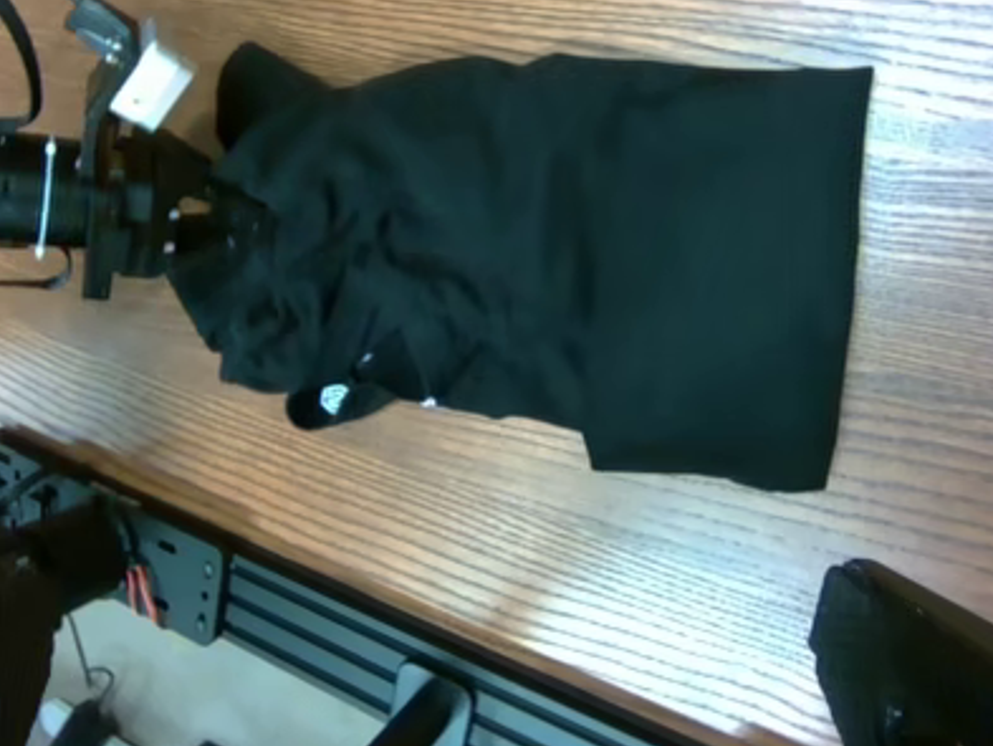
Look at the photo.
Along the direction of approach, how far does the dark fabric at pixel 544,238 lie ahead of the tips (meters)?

Roughly 0.309 meters.

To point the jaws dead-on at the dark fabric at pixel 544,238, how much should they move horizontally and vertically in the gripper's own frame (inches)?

2.1 inches right, 2.7 inches down.

